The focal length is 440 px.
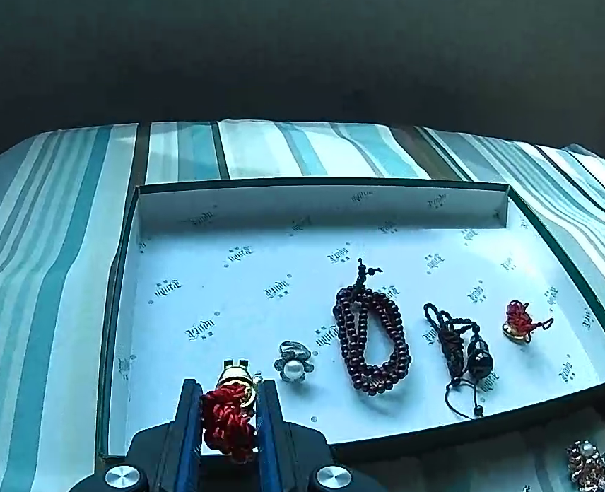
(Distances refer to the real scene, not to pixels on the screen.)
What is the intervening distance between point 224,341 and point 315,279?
8.2 centimetres

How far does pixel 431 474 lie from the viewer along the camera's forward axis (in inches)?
7.97

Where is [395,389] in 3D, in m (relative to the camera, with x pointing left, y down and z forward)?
(-0.056, 0.082, 0.241)

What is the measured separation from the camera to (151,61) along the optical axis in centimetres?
65.6

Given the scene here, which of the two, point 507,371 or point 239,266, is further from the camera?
point 239,266

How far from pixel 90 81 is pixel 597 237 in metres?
0.78

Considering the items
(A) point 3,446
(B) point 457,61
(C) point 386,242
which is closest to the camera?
(A) point 3,446

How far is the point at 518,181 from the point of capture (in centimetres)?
51.1

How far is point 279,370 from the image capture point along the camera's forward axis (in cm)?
23.5

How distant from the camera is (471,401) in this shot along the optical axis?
9.42 inches

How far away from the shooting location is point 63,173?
0.41 meters

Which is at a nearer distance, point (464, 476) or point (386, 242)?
point (464, 476)

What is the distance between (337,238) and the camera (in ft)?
1.12

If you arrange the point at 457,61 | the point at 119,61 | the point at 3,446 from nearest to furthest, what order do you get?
the point at 3,446 → the point at 119,61 → the point at 457,61

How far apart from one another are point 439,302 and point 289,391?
0.13 metres

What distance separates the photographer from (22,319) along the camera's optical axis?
24.3 centimetres

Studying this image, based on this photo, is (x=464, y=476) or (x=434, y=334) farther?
(x=434, y=334)

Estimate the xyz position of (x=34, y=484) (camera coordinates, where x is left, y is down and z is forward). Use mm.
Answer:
(131, 119, 163)

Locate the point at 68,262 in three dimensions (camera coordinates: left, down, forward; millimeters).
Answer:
(179, 10, 299)

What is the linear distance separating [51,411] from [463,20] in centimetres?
87.9

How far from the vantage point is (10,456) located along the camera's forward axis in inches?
6.79

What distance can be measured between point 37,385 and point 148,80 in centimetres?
60.5

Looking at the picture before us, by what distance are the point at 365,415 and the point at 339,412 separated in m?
0.01
